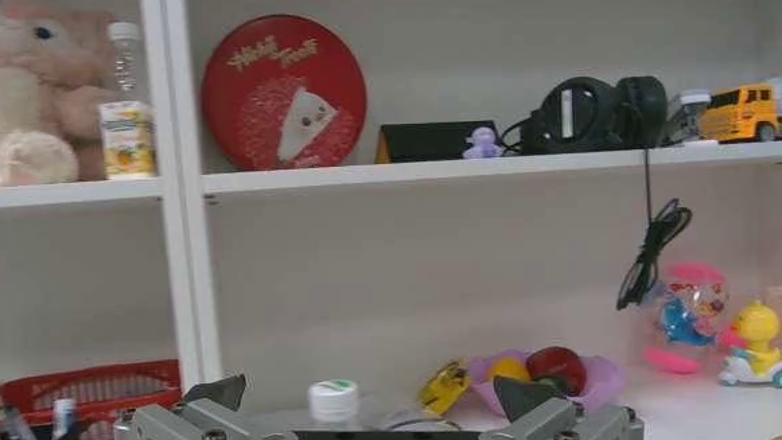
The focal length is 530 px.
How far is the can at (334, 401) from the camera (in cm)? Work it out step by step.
Physical size: about 3.3 cm
Opposite edges: (308, 401), (358, 401)
Size in the image = 358 - 308 = 50 px
Depth = focal length * physical size / size in the image = 530 * 3.3 / 50 = 35.0 cm
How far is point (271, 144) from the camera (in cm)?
67.9
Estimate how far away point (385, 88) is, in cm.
78.3
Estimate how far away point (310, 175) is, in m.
0.53
